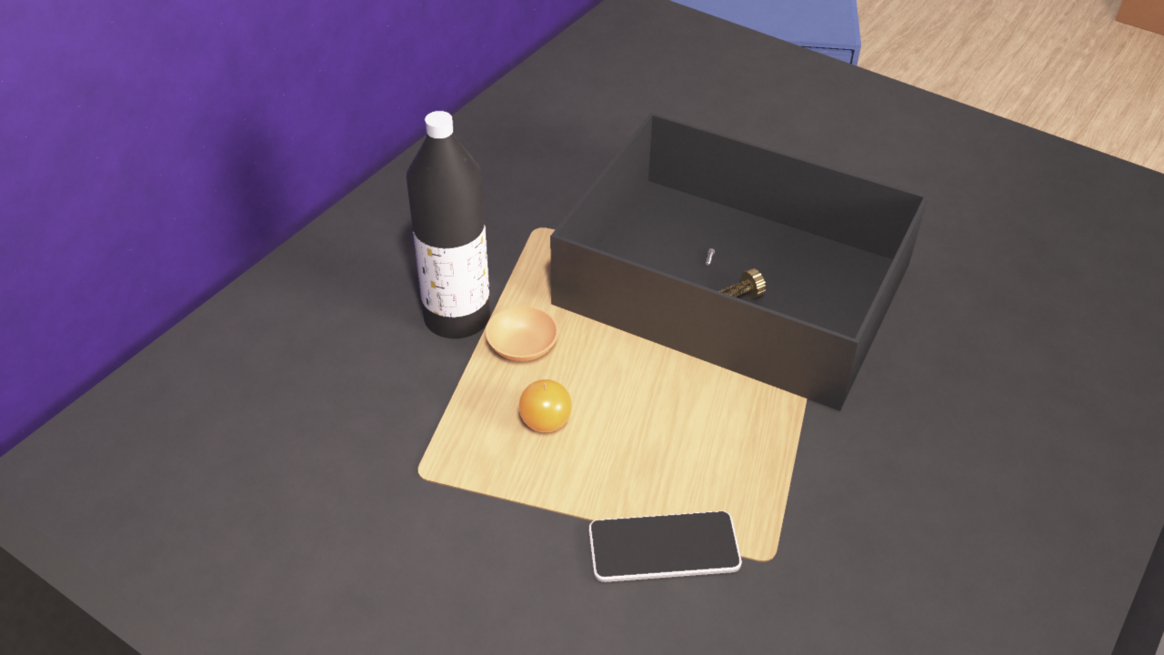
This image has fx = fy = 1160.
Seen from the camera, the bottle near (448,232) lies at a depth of 1.38 m.
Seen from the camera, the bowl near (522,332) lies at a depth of 1.50 m.
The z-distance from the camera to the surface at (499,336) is 1.49 m.
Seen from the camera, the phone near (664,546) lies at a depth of 1.27 m.
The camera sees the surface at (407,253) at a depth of 1.62 m.
